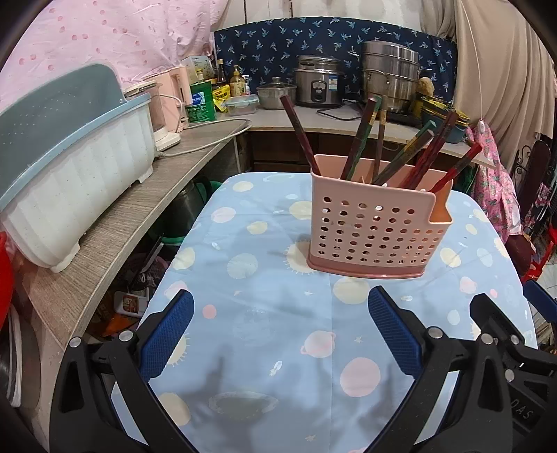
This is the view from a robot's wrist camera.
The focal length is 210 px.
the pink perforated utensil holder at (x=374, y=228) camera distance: 9.0 inches
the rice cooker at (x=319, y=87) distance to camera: 31.5 inches
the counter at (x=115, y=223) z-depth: 11.9 inches
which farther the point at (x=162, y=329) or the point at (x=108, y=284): the point at (x=108, y=284)
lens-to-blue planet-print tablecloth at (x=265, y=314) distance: 9.9 inches
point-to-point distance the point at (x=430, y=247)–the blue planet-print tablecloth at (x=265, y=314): 9.2 inches
